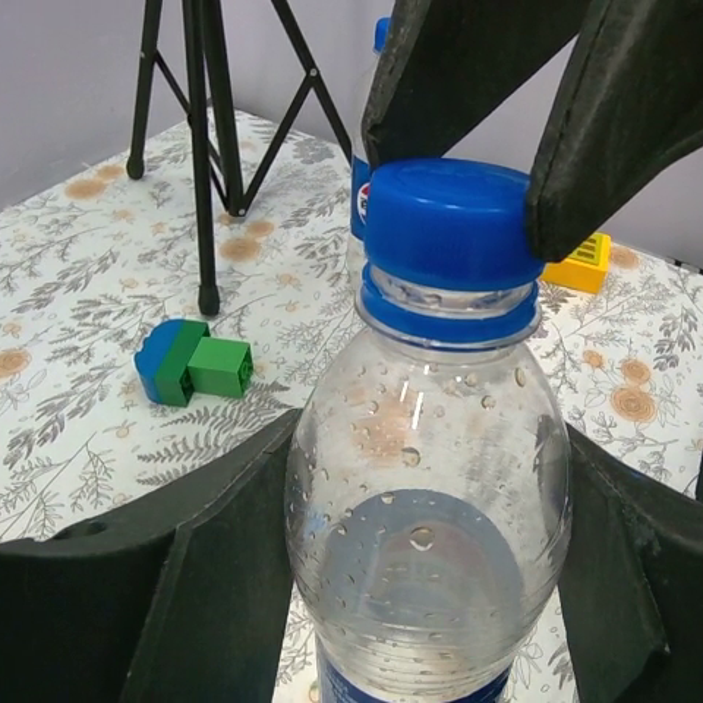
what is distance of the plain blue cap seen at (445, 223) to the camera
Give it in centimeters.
7.9 cm.

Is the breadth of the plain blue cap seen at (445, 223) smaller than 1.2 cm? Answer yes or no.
No.

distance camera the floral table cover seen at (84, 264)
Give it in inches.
21.2 in.

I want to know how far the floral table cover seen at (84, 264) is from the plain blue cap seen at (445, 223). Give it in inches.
22.4 in.

